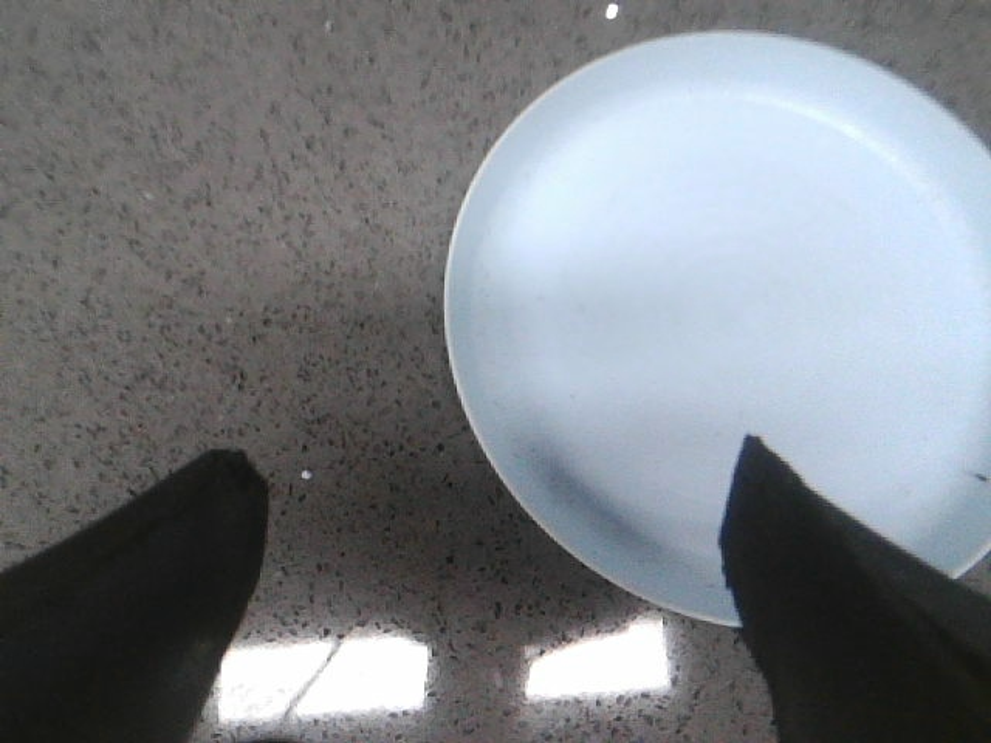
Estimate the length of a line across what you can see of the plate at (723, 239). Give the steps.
True span ≈ 18.1 cm
Opposite edges: (717, 33), (717, 621)
Span in pixels = 621 − 33 = 588 px
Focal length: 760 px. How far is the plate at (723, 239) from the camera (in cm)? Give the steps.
Distance = focal length × true span ÷ span in pixels = 760 × 18.1 ÷ 588 = 23.4 cm
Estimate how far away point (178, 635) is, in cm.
8.7
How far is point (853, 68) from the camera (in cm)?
24.8
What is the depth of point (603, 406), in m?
0.235
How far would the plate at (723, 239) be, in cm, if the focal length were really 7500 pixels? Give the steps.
Distance = focal length × true span ÷ span in pixels = 7500 × 18.1 ÷ 588 = 230.9 cm
